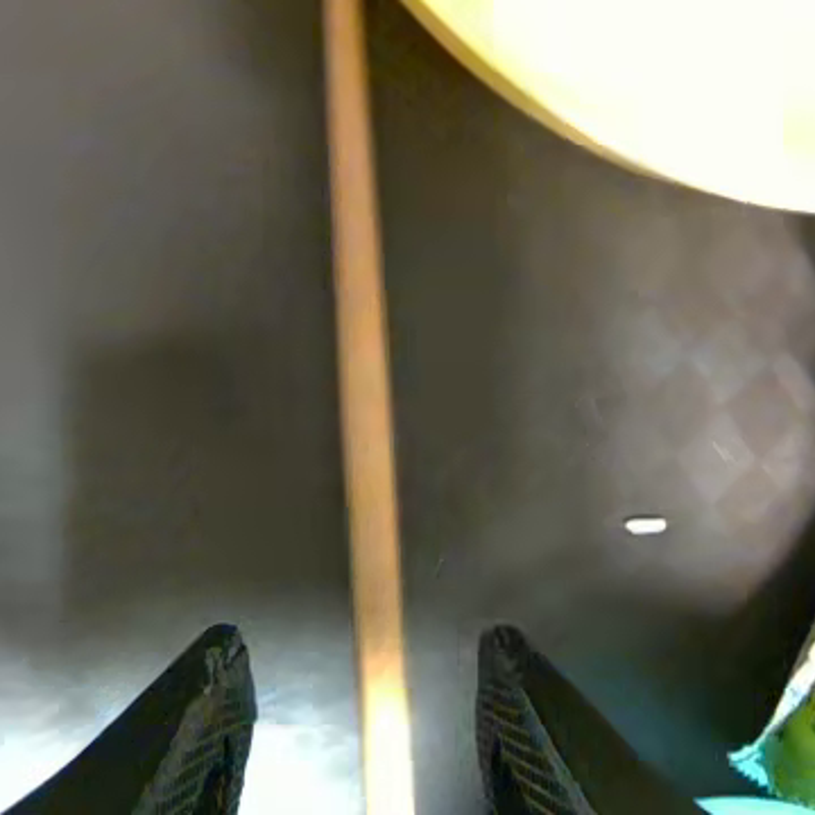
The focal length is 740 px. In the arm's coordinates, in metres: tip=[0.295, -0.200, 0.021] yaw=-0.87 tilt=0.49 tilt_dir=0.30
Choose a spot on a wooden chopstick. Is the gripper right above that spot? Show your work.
Wooden chopstick: at (358, 388)
Going straight down, the gripper lands at: (316, 613)
Offset right in the picture ≈ 0.006 m
Offset up in the picture ≈ 0.037 m
Picture right, in the arm's axes = (cos(yaw), sin(yaw)) = (cos(-0.87), sin(-0.87)) = (0.645, -0.764)
Picture up, in the arm's axes = (-sin(yaw), cos(yaw)) = (0.764, 0.645)
Move = offset right × picture right + offset up × picture up = 0.006 × (0.645, -0.764) + 0.037 × (0.764, 0.645) = (0.032, 0.019) m
Target = tip + move = (0.295, -0.200) + (0.032, 0.019) = (0.327, -0.181) m
Length of the move = √(0.032² + 0.019²) = 0.037 m
Lined up (within 0.02 m)? 0.037 ≥ 0.02, so no
